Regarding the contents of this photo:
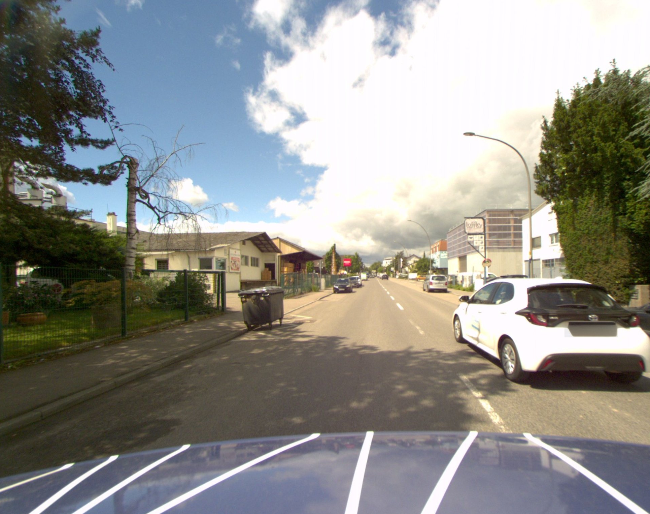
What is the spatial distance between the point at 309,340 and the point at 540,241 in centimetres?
3851

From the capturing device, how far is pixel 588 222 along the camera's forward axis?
10.1 metres

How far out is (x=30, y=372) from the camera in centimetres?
608

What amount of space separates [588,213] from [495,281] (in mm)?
14843

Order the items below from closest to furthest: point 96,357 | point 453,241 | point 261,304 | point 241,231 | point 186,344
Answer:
point 96,357 → point 186,344 → point 261,304 → point 241,231 → point 453,241

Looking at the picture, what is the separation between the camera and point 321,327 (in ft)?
33.5

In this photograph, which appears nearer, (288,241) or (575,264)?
(575,264)

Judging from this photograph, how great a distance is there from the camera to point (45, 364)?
6433mm

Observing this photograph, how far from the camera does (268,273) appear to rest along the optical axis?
142 ft

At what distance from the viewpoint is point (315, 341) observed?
26.5 feet

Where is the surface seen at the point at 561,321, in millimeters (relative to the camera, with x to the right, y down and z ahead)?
(2630, 704, 2996)

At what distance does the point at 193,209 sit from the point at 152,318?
176 inches

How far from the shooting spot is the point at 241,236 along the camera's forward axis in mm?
34313

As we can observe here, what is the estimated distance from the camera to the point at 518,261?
46.6 meters

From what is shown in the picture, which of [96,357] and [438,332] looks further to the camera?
[438,332]

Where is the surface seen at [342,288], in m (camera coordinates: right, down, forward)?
(1.86, 2.97, 28.68)

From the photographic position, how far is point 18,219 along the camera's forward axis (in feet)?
32.7

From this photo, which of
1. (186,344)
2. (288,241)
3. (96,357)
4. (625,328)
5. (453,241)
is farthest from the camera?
(453,241)

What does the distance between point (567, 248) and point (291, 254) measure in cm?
4392

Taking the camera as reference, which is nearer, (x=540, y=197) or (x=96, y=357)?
(x=96, y=357)

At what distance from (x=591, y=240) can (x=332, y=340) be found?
33.6ft

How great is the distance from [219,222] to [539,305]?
11838mm

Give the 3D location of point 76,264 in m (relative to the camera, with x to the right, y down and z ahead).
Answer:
(-9.44, 0.37, 13.55)
